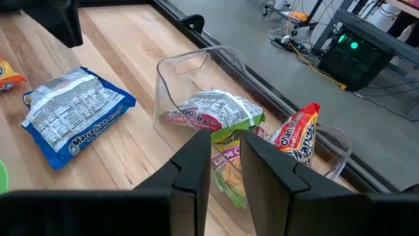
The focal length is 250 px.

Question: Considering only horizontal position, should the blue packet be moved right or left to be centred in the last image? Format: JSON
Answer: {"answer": "right"}

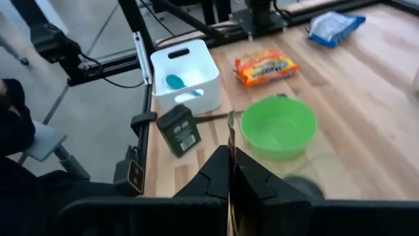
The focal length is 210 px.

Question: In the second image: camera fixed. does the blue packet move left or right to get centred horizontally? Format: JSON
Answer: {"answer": "left"}

